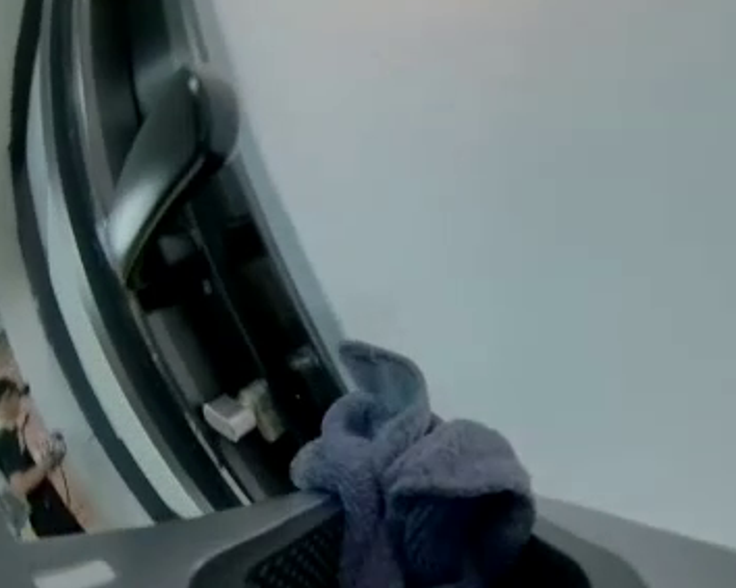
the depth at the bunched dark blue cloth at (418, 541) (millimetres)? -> 66
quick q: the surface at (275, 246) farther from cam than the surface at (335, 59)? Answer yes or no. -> Yes.
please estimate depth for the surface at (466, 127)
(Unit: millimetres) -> 92
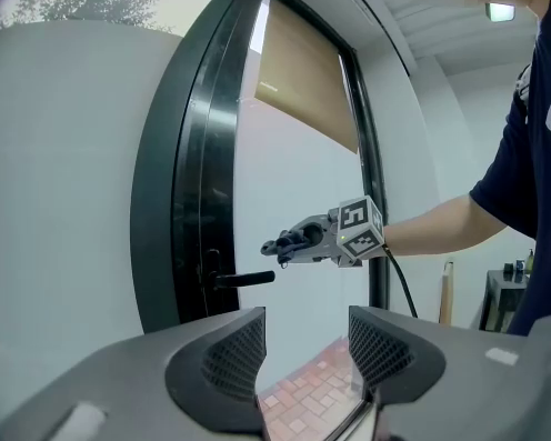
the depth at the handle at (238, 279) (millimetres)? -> 293
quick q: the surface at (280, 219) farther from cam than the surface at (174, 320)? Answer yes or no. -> Yes.
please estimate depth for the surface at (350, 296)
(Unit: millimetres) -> 620
